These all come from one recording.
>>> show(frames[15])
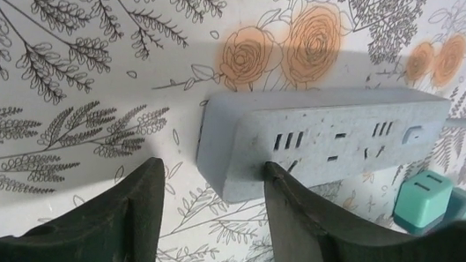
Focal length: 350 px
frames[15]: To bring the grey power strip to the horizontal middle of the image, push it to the left.
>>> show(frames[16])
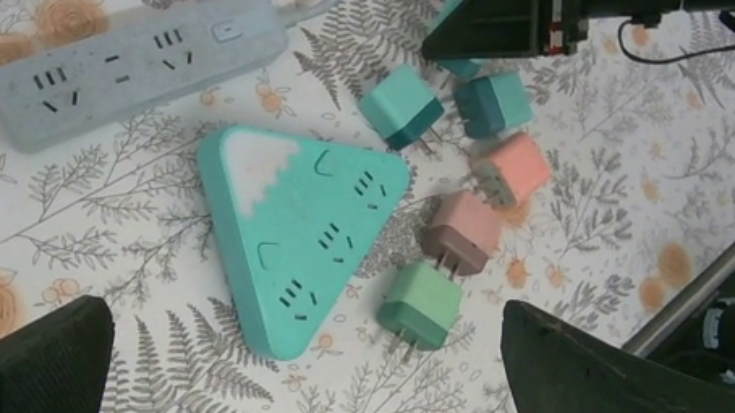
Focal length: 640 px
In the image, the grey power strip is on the left.
